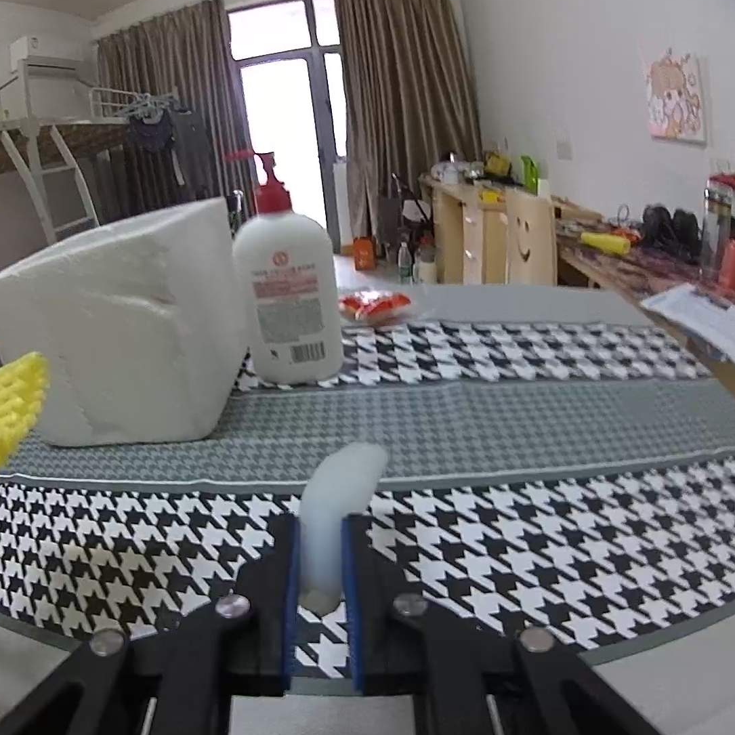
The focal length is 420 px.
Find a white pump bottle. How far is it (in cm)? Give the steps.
Pixel: (288, 297)
Endpoints: (236, 271), (333, 260)
Span in the image = sqrt((333 - 236)^2 + (271 - 260)^2) = 98 px
Physical span: about 7.6 cm
Depth = focal length * physical span / span in the image = 420 * 7.6 / 98 = 32.6 cm
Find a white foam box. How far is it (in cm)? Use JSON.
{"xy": [122, 337], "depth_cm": 25.4}
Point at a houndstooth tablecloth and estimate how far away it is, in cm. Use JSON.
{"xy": [556, 500], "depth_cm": 22.0}
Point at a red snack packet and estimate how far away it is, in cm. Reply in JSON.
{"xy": [376, 307], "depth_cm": 43.2}
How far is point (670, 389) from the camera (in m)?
0.293
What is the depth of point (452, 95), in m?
2.568
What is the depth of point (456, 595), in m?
0.183
